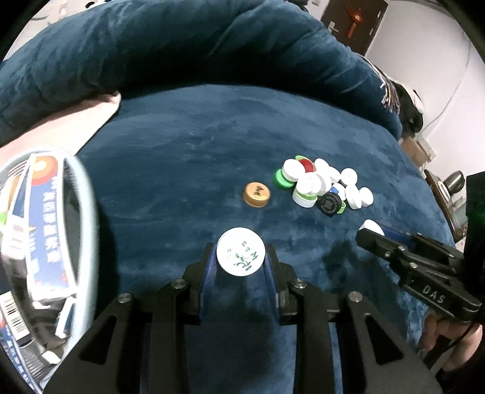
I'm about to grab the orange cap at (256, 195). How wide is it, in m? 0.031m
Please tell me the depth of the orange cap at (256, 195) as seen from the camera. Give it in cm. 21.0cm
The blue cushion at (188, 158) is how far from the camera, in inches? 9.7in
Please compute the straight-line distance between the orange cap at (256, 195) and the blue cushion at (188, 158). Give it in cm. 11.0cm
